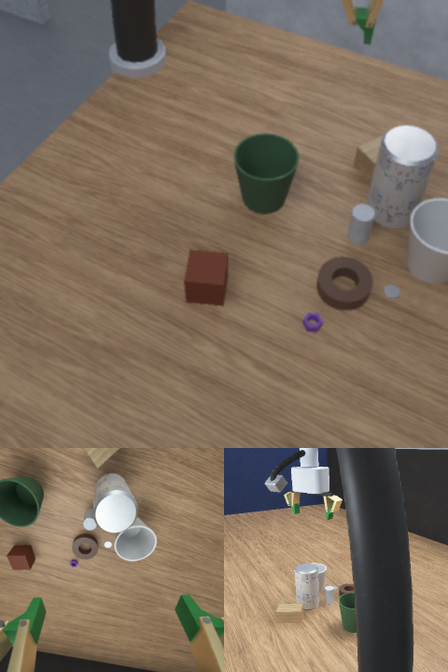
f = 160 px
**Question:** Distance, the cylinder near <89, 520> to the cup near <135, 542> (m)? Use a full sentence.
**Answer:** The cup near <135, 542> lies at a distance from the cylinder near <89, 520> of about 0.124 m.

**Question:** Distance, the can near <114, 504> to the nut near <72, 564> (m)? Use a full sentence.
**Answer:** The nut near <72, 564> lies at a distance from the can near <114, 504> of about 0.253 m.

**Question:** Distance, the block near <102, 450> to point <41, 633> (m)? Use a full sentence.
**Answer:** Point <41, 633> lies at a distance from the block near <102, 450> of about 0.683 m.

**Question:** Distance, point <155, 637> to the coin near <108, 544> (m)? Use a full sentence.
**Answer:** The coin near <108, 544> lies at a distance from point <155, 637> of about 0.515 m.

**Question:** Distance, point <101, 633> to point <151, 634> (m)? Use a full sentence.
**Answer:** Point <151, 634> lies at a distance from point <101, 633> of about 0.207 m.

**Question:** Distance, point <39, 612> to point <122, 546> (m)? Use a full sentence.
**Answer:** Point <122, 546> lies at a distance from point <39, 612> of about 0.274 m.

**Question:** The block near <102, 450> is how far from the camera (m)? Use a full sentence.
**Answer:** The block near <102, 450> lies at roughly 0.264 m from the camera.

**Question:** Of the nut near <72, 564> and the cylinder near <89, 520>, which sits deeper in the scene? Use a full sentence.
**Answer:** From the camera's viewpoint, the farther of the nut near <72, 564> and the cylinder near <89, 520> is the nut.

